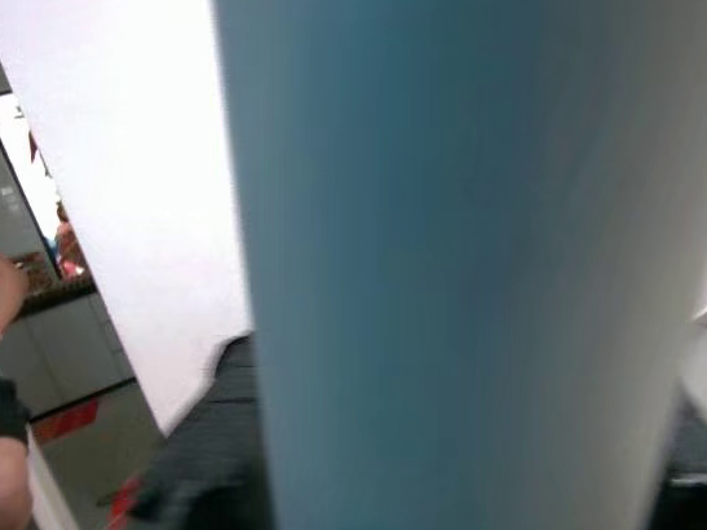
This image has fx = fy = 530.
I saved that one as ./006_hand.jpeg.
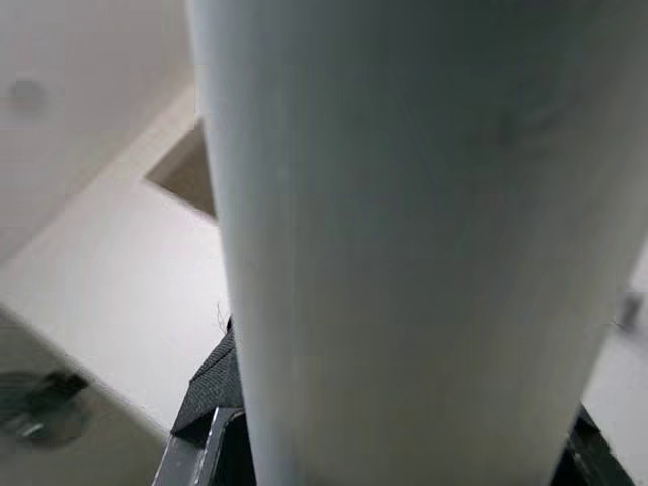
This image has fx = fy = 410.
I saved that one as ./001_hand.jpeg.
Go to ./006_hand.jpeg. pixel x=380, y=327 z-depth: 0.053 m
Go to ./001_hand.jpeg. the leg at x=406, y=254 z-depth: 0.049 m
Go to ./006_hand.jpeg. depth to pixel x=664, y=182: 0.049 m
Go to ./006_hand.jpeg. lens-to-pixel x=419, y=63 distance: 0.045 m
